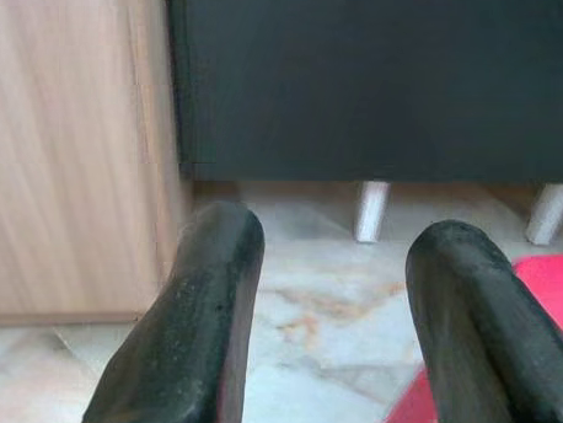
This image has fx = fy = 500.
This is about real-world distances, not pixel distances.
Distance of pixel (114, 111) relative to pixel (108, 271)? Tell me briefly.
25.5 centimeters

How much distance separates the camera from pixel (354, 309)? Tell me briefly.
It's roughly 93.2 centimeters from the lens.

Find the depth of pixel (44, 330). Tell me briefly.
84.6 centimeters.

